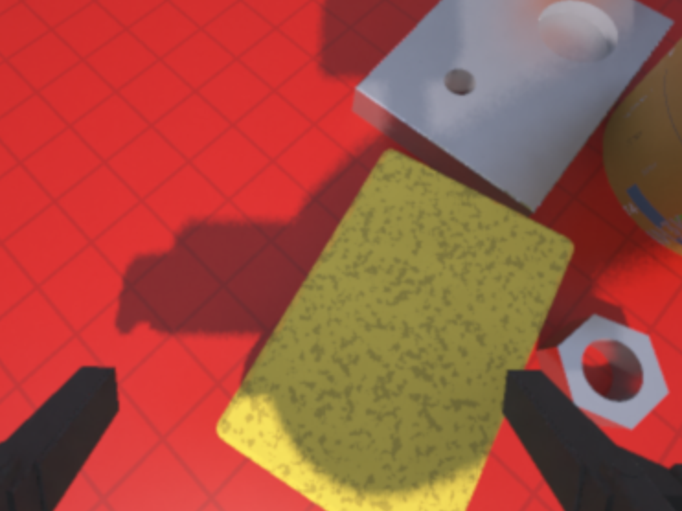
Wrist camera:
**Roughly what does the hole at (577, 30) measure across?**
around 3cm

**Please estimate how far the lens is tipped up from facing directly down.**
around 17°

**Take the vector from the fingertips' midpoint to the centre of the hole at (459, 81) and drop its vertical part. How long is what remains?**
around 14cm

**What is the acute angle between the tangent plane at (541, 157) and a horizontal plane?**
around 0°

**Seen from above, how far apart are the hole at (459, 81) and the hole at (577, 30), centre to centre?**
around 6cm

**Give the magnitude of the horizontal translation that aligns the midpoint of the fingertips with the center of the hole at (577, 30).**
around 19cm

